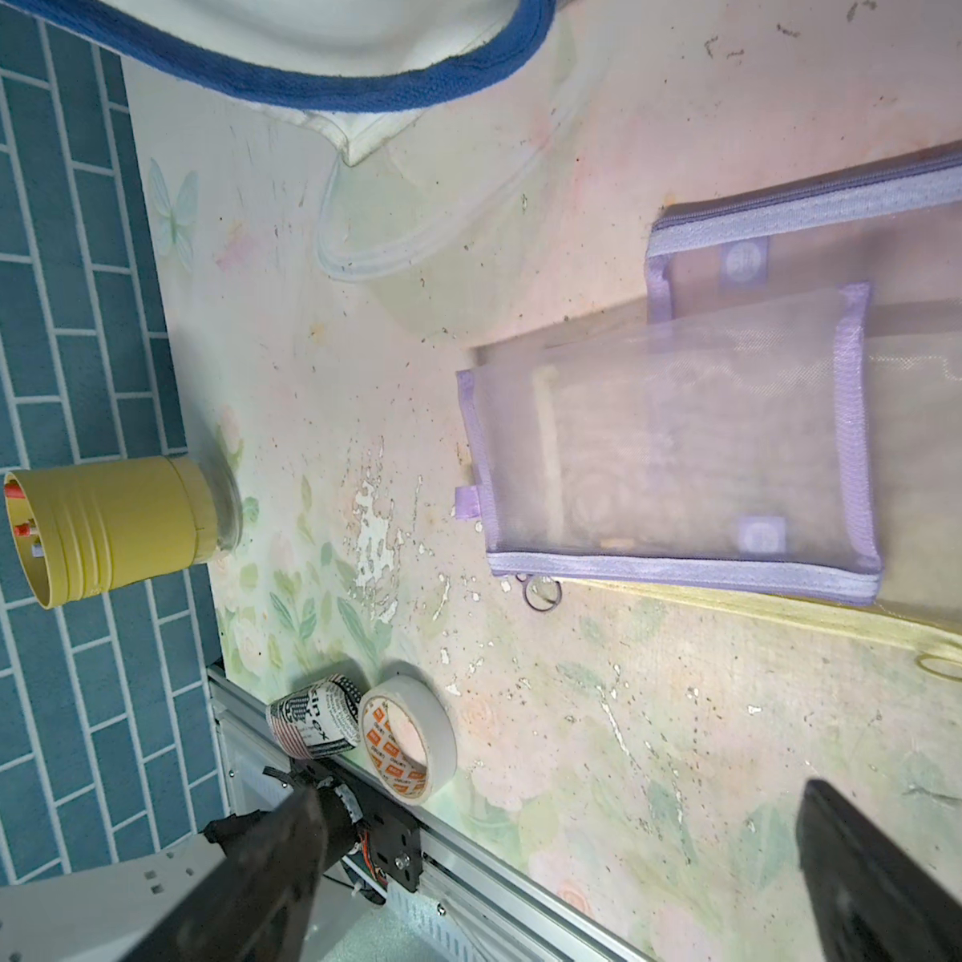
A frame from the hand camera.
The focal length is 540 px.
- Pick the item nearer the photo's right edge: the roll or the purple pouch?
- The purple pouch
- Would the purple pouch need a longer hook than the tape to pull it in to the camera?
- No
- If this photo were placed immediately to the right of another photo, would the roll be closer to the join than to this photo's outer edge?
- Yes
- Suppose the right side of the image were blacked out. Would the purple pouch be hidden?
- Yes
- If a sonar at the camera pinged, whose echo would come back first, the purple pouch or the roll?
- The purple pouch
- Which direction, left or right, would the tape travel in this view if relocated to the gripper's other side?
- Right
